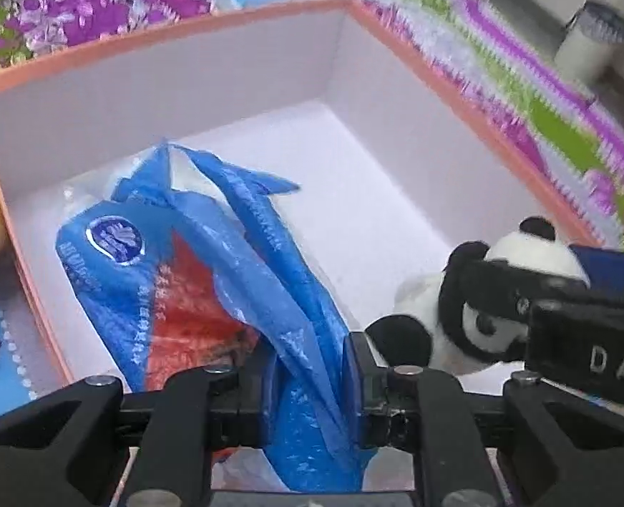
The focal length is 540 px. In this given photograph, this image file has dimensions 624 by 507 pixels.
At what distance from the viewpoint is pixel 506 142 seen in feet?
1.141

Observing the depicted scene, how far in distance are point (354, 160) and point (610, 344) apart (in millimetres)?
372

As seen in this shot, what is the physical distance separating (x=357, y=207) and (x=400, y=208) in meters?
0.038

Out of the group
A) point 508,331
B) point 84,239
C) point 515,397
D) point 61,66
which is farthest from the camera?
point 61,66

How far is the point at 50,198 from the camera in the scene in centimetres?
37.3

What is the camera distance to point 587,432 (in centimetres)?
8.0

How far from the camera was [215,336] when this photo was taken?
0.142m

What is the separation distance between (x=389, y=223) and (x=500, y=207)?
98mm

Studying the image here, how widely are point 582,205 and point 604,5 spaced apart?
1.720 meters

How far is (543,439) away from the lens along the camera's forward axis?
74 mm

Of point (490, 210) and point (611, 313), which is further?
point (490, 210)

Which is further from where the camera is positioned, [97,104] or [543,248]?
[97,104]

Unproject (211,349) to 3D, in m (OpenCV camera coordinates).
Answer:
(-0.027, 0.026, 0.143)

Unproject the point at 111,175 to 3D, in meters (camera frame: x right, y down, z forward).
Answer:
(-0.157, -0.059, 0.396)

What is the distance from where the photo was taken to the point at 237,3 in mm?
548

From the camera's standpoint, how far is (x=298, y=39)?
0.416 metres

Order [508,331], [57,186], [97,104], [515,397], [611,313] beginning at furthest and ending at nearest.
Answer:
1. [57,186]
2. [97,104]
3. [508,331]
4. [611,313]
5. [515,397]

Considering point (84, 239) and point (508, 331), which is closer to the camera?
point (84, 239)

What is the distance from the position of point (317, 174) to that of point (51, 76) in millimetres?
230

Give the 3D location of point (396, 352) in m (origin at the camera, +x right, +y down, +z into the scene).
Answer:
(0.036, 0.042, 0.224)

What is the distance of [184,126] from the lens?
0.422 meters

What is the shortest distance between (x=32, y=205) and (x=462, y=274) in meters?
0.316

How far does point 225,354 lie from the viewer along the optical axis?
143mm
